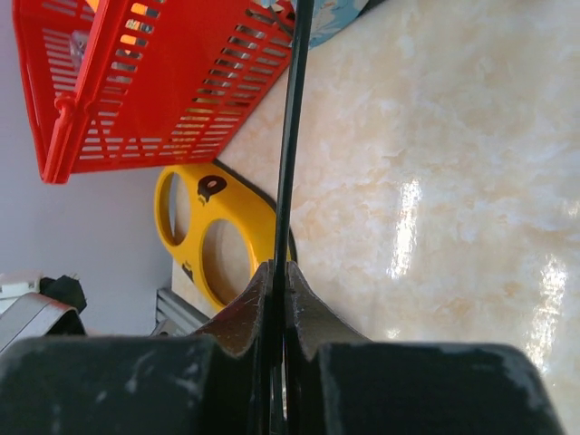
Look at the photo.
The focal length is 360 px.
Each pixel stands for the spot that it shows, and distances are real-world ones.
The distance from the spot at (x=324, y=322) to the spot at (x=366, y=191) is 31.3 cm.
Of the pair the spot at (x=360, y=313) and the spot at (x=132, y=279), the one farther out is the spot at (x=132, y=279).
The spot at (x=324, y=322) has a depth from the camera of 8.5 cm.
